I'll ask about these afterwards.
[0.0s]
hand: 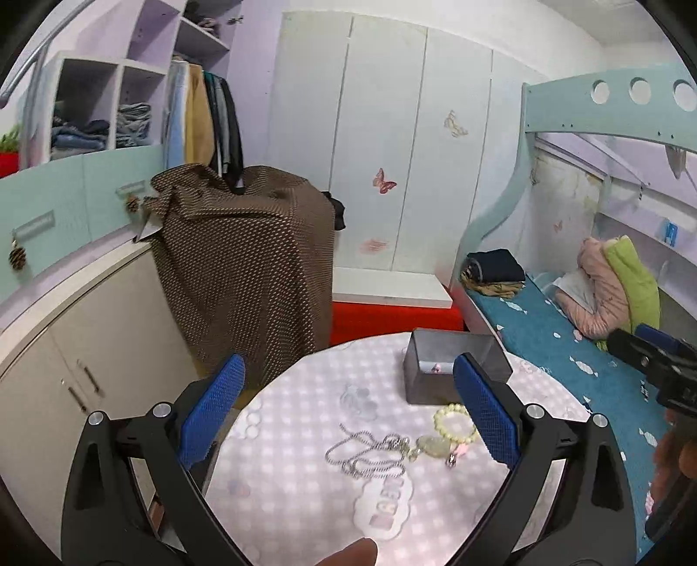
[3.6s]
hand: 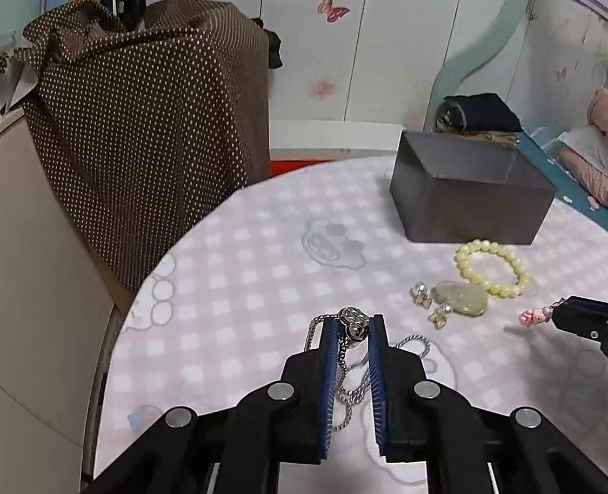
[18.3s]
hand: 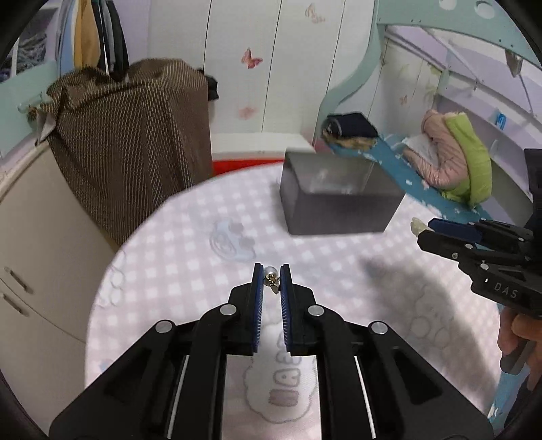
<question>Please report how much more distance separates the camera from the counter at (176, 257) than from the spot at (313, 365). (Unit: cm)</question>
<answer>6.5 centimetres</answer>
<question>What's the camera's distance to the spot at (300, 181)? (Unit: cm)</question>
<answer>21.2 centimetres</answer>
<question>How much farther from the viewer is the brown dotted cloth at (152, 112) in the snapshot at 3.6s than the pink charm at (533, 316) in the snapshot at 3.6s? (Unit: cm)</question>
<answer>36.3 centimetres</answer>
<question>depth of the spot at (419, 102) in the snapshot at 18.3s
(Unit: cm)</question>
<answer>125.5 centimetres</answer>
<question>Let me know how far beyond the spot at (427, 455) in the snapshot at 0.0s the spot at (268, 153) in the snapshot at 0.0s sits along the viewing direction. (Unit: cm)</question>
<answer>96.9 centimetres</answer>
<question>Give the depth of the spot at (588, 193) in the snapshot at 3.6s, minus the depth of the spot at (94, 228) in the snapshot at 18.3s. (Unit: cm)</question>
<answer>34.1 centimetres</answer>
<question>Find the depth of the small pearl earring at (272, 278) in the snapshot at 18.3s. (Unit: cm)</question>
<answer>12.9 centimetres</answer>
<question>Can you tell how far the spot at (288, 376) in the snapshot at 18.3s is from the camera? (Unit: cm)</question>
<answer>13.3 centimetres</answer>
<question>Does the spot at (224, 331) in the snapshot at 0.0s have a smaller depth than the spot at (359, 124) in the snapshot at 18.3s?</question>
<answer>yes</answer>
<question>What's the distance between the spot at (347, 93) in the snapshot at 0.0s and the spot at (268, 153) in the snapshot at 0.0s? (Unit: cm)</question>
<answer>51.5 centimetres</answer>
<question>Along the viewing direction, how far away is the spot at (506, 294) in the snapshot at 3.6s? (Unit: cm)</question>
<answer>22.9 centimetres</answer>
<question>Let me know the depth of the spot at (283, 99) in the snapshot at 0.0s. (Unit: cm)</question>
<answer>110.4 centimetres</answer>
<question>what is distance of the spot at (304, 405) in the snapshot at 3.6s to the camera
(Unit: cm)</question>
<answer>7.5 centimetres</answer>
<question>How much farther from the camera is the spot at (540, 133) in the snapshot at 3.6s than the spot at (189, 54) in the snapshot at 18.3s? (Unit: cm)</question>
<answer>44.6 centimetres</answer>
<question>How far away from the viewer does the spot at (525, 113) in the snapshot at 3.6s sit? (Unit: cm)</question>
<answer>133.3 centimetres</answer>
